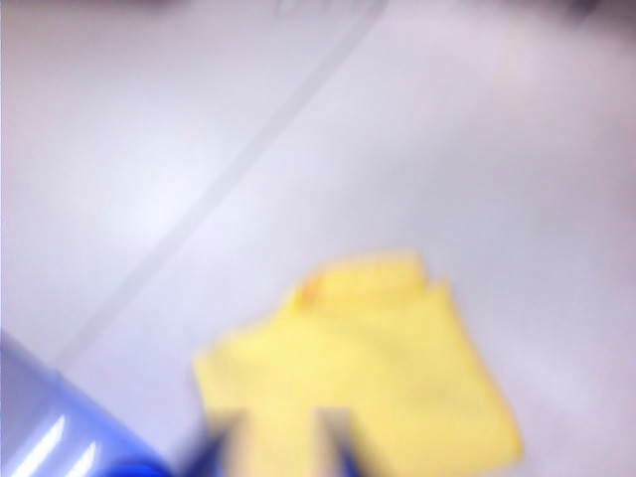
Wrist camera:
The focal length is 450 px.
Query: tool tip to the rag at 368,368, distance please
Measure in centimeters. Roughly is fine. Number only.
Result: 21
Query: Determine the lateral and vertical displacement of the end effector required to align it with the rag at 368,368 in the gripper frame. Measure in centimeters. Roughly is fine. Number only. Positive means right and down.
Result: [4, 15]
